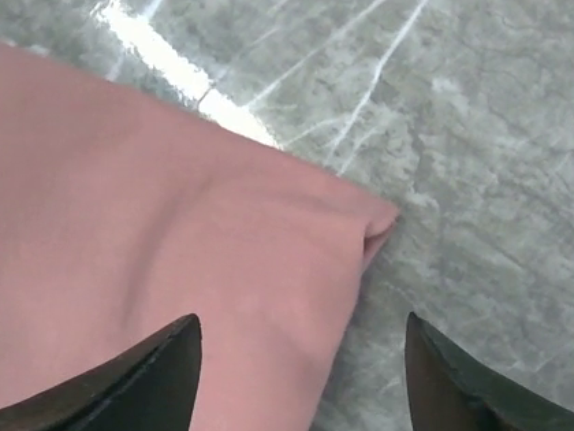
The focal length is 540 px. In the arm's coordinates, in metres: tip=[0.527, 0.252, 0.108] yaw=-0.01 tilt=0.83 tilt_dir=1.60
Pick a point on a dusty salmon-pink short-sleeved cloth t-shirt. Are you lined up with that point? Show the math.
Dusty salmon-pink short-sleeved cloth t-shirt: at (58, 214)
Going straight down, the gripper lands at: (314, 302)
Error right in the picture ≈ -0.106 m
Error up in the picture ≈ 0.035 m
Picture right, in the arm's axes = (cos(yaw), sin(yaw)) = (cos(-0.01), sin(-0.01)) = (1.000, -0.010)
Picture up, in the arm's axes = (-sin(yaw), cos(yaw)) = (0.010, 1.000)
Move = error right × picture right + error up × picture up = -0.106 × (1.000, -0.010) + 0.035 × (0.010, 1.000) = (-0.106, 0.036) m
Goal = tip + move = (0.527, 0.252) + (-0.106, 0.036) = (0.421, 0.288) m
Distance to move = √((-0.106)² + 0.036²) = 0.112 m
Lined up (within 0.02 m)? 0.112 ≥ 0.02, so no
